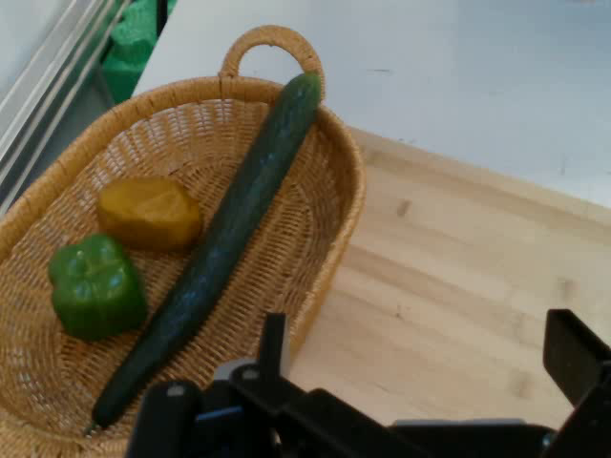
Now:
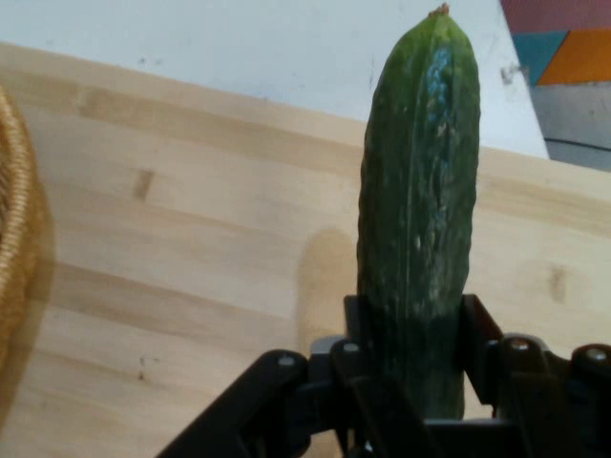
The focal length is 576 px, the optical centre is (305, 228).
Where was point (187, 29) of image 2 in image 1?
[435, 123]
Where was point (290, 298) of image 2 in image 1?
[497, 289]
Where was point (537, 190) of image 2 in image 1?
out of view
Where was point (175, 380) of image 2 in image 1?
[418, 321]
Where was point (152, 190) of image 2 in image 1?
[408, 212]
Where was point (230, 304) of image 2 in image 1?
[456, 286]
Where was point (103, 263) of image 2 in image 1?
[375, 248]
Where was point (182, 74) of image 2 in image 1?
[430, 149]
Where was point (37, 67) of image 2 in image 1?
hidden
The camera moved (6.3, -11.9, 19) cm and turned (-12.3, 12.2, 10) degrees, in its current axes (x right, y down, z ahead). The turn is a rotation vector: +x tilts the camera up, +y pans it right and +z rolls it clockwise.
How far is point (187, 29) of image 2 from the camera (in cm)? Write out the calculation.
Match in image 1: (435, 123)
Lens distortion: small
Without the rotation = (435, 123) rotated by (12.3, -12.2, -10) degrees = (283, -20)
Shift in x = 283 - 187 = 96 px
Pixels from centre = 283 - 305 = -22 px
Depth = (focal length * move right - pixels from centre * move ahead) / shift = (576 * 6.3 - (-22) * 19) / 96 = (3628.8 - (-418)) / 96 = 4046.8 / 96 = 42.2 cm
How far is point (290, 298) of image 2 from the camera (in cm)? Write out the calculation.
Match in image 1: (497, 289)
Lens distortion: small
Without the rotation = (497, 289) rotated by (12.3, -12.2, -10) degrees = (365, 143)
Shift in y = 143 - 298 = -155 px
Pixels from centre = 143 - 228 = -85 px
Depth = (focal length * move down - pixels from centre * move ahead) / shift = (576 * (-11.9) - (-85) * 19) / (-155) = (-6854.4 - (-1615)) / (-155) = -5239.4 / (-155) = 33.8 cm
